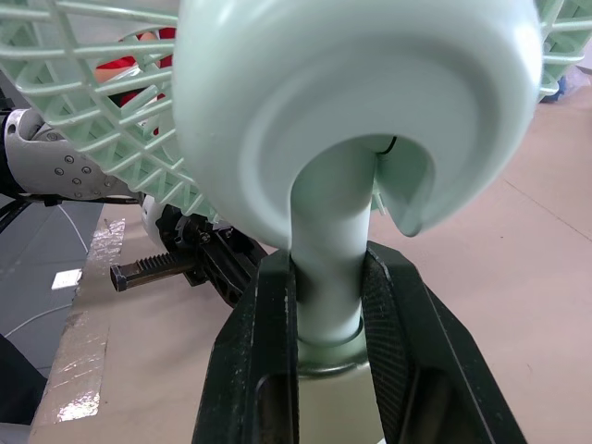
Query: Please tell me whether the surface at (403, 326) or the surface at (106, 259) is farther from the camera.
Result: The surface at (106, 259).
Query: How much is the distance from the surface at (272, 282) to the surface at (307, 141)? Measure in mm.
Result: ~32 mm.
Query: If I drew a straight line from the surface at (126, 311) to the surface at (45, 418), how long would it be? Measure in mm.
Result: ~70 mm.
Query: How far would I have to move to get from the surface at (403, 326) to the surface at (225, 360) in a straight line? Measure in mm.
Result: ~31 mm.
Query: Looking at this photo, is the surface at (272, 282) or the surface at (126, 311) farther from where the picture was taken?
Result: The surface at (126, 311).
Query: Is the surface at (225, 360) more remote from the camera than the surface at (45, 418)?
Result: No.
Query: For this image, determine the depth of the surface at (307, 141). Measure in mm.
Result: ~55 mm.
